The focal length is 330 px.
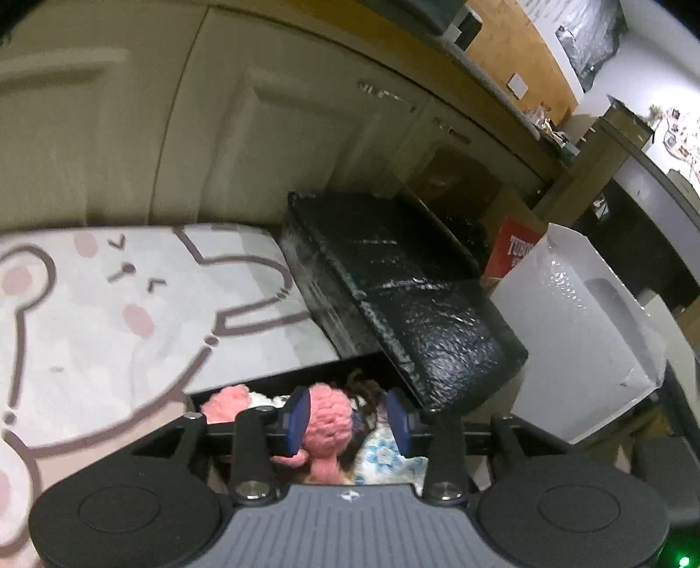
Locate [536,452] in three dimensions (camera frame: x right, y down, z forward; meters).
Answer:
(0.054, 0.039, 0.078)

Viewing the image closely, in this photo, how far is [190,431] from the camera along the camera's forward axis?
0.084m

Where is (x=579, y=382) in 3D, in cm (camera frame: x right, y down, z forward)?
(36.6, 10.1, 41.7)

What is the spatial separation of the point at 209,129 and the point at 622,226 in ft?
6.130

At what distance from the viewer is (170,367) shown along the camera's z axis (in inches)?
10.62

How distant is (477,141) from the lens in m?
0.534

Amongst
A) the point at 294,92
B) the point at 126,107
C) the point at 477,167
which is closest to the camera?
the point at 126,107

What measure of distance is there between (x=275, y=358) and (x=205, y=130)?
11.03 inches

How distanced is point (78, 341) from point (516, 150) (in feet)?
2.747

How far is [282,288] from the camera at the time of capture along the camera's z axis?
418 mm

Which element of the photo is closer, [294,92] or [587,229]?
[294,92]

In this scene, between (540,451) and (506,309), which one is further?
(506,309)

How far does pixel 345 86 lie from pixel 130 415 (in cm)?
43.9

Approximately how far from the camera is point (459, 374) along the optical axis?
0.343m

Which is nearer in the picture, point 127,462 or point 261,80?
point 127,462

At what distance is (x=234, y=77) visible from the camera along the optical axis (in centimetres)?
27.2

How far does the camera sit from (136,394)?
23.5 centimetres

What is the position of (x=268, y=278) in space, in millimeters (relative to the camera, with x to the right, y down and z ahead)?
(-105, -52, 414)

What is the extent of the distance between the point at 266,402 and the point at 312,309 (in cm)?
21.6

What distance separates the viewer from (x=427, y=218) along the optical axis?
47.7 centimetres

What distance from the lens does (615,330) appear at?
0.381 m

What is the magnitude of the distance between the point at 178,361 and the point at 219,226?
0.749 ft

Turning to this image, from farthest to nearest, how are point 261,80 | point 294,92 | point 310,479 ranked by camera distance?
point 294,92, point 261,80, point 310,479
